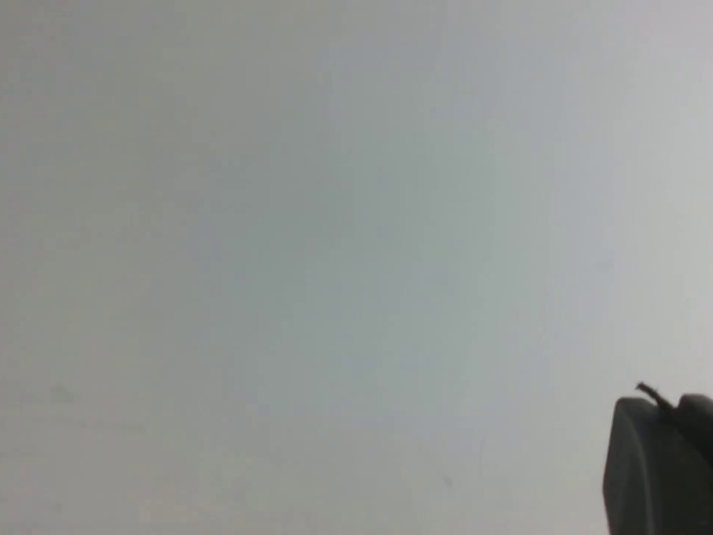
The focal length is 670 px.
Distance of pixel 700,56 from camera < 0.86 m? yep
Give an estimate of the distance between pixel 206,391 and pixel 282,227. about 0.115 m
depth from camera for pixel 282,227 about 0.425 m
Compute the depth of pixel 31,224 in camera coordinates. about 0.420 m
